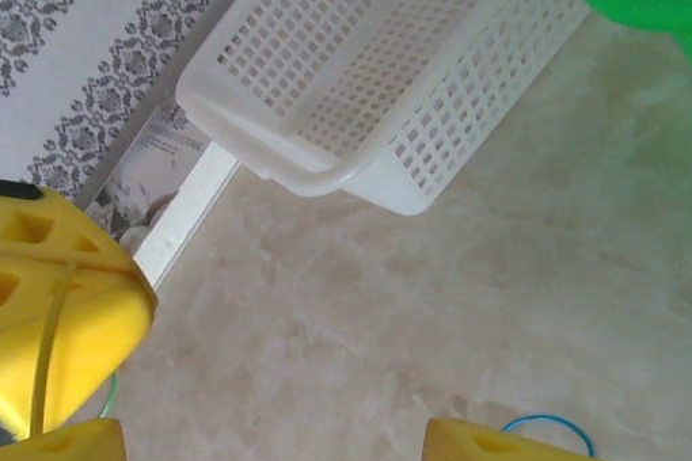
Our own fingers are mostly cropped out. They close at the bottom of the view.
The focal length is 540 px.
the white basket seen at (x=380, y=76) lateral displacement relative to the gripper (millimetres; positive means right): 91
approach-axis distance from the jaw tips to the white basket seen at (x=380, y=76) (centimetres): 39.0
